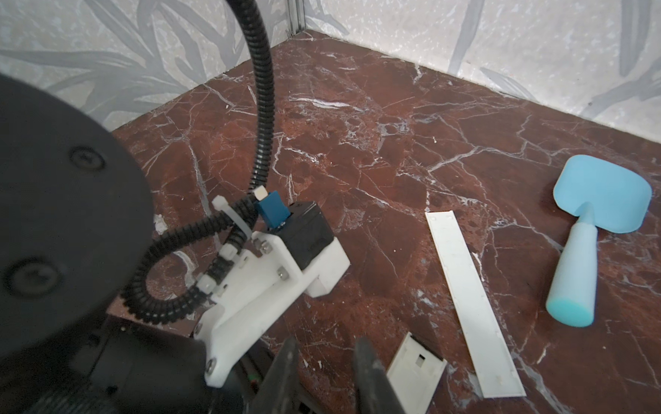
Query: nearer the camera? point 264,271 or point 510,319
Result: Point 264,271.
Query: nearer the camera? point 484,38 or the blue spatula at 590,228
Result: The blue spatula at 590,228.
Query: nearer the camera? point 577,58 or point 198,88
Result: Point 577,58.
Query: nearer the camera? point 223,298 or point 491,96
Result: Point 223,298.
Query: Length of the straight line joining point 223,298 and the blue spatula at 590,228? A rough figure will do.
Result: My estimate is 31 cm.
